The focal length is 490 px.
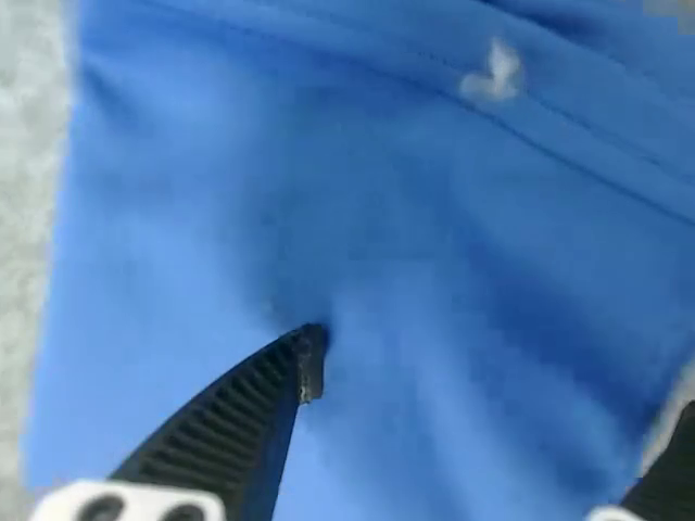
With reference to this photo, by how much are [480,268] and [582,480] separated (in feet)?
0.212

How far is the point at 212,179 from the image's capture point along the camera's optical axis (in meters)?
0.130

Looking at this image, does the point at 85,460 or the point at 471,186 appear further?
the point at 85,460

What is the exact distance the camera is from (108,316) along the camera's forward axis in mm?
146

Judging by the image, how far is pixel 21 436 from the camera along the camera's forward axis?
164 mm

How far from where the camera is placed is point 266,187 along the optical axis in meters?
0.129

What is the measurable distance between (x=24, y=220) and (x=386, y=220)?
10.3 cm

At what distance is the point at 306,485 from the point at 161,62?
0.122 metres

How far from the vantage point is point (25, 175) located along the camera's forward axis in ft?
0.444

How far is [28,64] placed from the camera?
0.126 meters

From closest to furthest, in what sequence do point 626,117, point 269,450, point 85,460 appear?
point 269,450, point 626,117, point 85,460

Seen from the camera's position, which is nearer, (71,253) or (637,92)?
(637,92)

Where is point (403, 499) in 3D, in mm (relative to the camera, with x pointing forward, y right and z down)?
(139, 13, 68)

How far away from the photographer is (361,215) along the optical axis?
0.403 feet

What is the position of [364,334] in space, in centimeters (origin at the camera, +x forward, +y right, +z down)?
(13.0, 0.2, 2.0)

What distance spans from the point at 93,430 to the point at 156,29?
0.124 m

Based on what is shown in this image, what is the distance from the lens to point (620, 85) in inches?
4.36

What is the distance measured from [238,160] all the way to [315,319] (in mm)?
47

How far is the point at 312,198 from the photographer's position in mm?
126

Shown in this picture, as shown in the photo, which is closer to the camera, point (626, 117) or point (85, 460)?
point (626, 117)

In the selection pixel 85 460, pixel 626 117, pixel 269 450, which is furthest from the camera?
pixel 85 460

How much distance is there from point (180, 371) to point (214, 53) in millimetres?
91

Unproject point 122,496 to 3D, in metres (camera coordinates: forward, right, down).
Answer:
(0.071, -0.034, 0.034)
